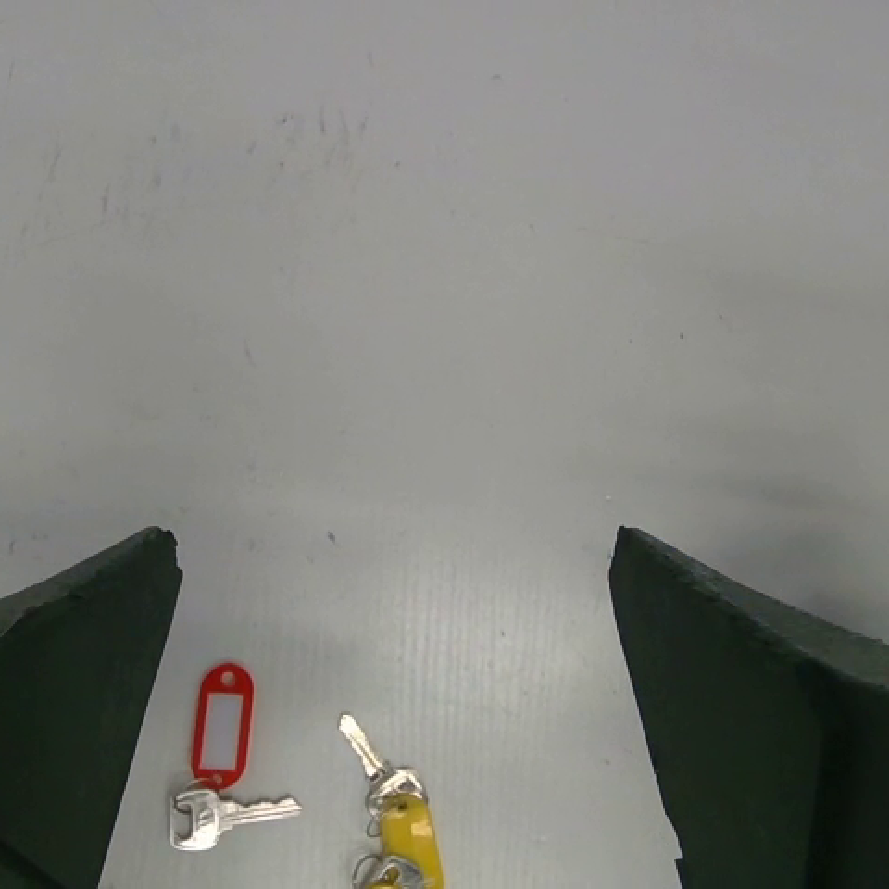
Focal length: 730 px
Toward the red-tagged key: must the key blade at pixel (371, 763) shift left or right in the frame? Left.
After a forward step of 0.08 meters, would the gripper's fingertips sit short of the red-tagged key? No.
